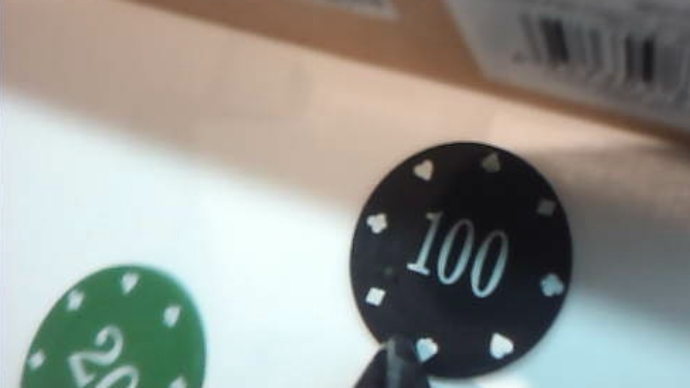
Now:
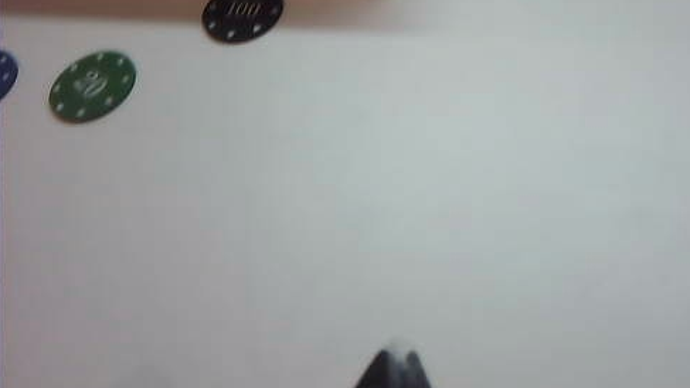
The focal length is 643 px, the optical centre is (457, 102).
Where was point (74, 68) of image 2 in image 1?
[73, 305]
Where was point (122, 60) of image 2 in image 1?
[178, 310]
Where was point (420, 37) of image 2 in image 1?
out of view
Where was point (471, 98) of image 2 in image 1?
out of view
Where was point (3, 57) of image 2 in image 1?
out of view
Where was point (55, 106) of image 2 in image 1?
out of view
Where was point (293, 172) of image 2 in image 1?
out of view
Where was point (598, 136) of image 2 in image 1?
out of view
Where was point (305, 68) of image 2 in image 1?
out of view
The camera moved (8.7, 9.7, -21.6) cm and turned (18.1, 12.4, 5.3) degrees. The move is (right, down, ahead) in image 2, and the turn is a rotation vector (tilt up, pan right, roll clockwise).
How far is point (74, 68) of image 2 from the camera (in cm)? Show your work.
Match in image 1: (73, 305)
Lens distortion: small
Corrected for the turn = (73, 305) rotated by (-18.1, -12.4, -5.3) degrees = (-222, 700)
Parallax in y = 700 − 68 = 632 px
Pixels from centre = 700 − 102 = 598 px
Depth = (focal length × move down − pixels from centre × move ahead) / parallax = (643 × 9.7 − 598 × (-21.6)) / 632 = (6237.1 − (-12916.8)) / 632 = 19153.9 / 632 = 30.3 cm
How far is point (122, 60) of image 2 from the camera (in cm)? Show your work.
Match in image 1: (178, 310)
Lens distortion: small
Corrected for the turn = (178, 310) rotated by (-18.1, -12.4, -5.3) degrees = (-50, 670)
Parallax in y = 670 − 60 = 610 px
Pixels from centre = 670 − 102 = 568 px
Depth = (focal length × move down − pixels from centre × move ahead) / parallax = (643 × 9.7 − 568 × (-21.6)) / 610 = (6237.1 − (-12268.8)) / 610 = 18505.9 / 610 = 30.3 cm
